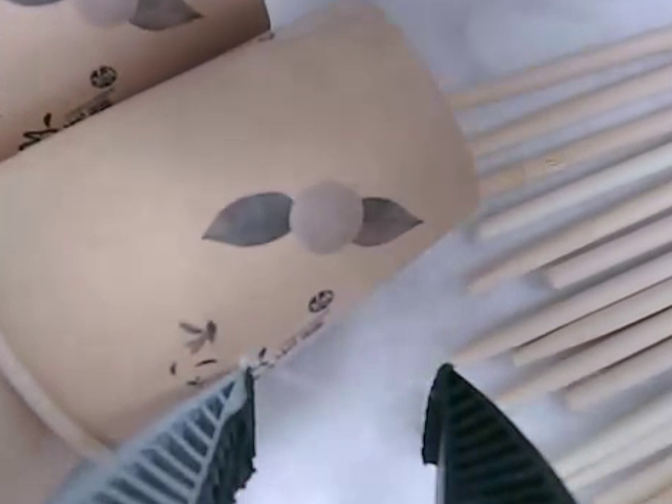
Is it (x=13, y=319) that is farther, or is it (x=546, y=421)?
(x=546, y=421)

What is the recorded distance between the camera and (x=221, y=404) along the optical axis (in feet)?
0.368

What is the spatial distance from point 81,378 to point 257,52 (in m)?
0.069

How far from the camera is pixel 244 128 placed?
0.117 metres

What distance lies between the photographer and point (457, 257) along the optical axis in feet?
0.550

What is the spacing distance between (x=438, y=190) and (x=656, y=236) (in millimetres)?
63

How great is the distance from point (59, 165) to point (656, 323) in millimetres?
134

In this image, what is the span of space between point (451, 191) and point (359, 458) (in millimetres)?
77

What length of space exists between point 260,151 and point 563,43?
9.4 centimetres

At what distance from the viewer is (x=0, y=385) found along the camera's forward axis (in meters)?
0.126

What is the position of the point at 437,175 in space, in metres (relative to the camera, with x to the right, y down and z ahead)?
(0.019, -0.014, 0.126)

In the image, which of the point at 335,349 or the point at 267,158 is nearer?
the point at 267,158

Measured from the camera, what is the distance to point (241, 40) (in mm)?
152

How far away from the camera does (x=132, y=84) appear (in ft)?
0.469

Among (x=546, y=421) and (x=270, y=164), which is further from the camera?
(x=546, y=421)

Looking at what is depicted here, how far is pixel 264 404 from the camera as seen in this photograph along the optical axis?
6.75 inches

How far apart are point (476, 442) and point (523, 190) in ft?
0.257

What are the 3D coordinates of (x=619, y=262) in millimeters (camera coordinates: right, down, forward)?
(67, 3, 159)

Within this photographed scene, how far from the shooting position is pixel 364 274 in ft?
0.420

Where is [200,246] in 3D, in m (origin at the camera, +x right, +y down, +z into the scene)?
(-0.024, -0.001, 0.112)

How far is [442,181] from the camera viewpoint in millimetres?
127
